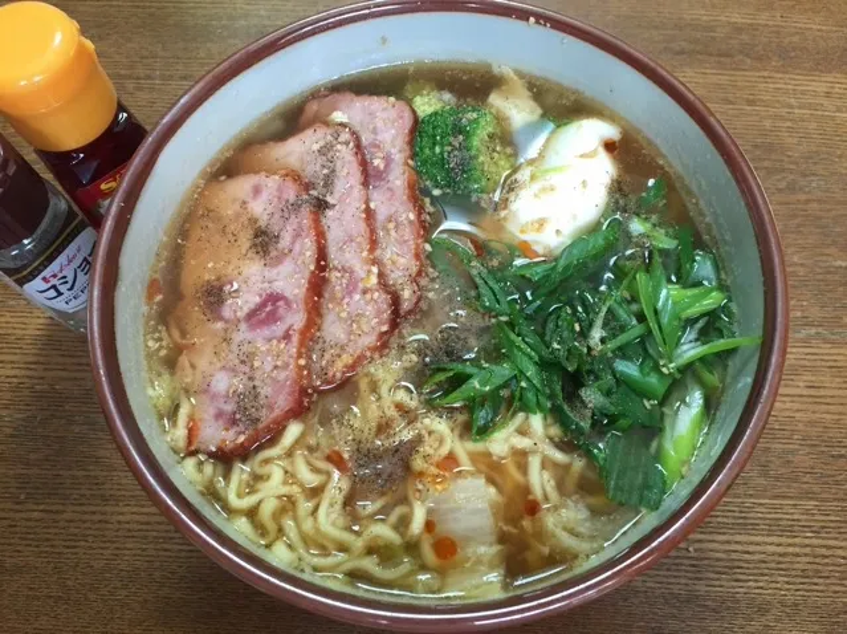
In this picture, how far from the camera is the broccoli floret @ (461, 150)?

From where the picture was taken, the broccoli floret @ (461, 150) is about 36.7 cm away.

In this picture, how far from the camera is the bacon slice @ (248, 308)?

From where the picture was taken, the bacon slice @ (248, 308) is about 35.3 cm away.

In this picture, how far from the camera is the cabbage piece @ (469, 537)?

From where the picture was taken, the cabbage piece @ (469, 537) is about 33.9 cm away.

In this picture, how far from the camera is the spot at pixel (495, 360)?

From where the picture was taken, the spot at pixel (495, 360) is about 35.0 cm away.

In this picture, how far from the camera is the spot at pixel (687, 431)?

From where the picture was taken, the spot at pixel (687, 431) is about 33.8 cm away.

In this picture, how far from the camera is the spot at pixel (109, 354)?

From where the picture was taken, the spot at pixel (109, 354) is about 32.2 cm away.

